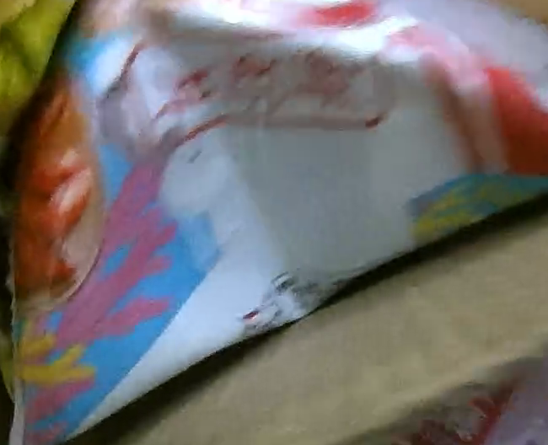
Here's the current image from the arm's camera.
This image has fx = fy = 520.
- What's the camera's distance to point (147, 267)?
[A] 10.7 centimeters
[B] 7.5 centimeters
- B
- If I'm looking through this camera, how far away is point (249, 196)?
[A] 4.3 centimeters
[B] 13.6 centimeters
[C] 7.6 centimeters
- C
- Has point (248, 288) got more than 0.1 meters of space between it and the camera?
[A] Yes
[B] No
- B
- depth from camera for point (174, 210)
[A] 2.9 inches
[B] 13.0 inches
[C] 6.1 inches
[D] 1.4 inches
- A
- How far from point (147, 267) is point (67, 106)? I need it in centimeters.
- 2.6 centimeters
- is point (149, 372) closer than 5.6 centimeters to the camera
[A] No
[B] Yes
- A
